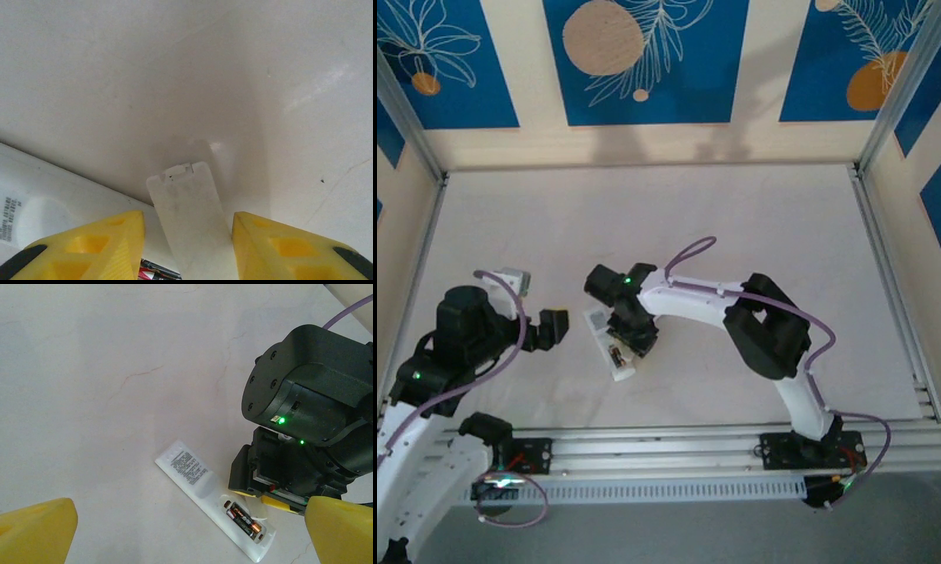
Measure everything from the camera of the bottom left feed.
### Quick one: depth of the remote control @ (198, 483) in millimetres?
298 mm

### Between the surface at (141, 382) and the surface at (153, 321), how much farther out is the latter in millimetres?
79 mm

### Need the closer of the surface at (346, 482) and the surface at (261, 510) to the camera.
The surface at (346, 482)

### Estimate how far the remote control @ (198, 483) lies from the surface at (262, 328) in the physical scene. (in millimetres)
404 mm

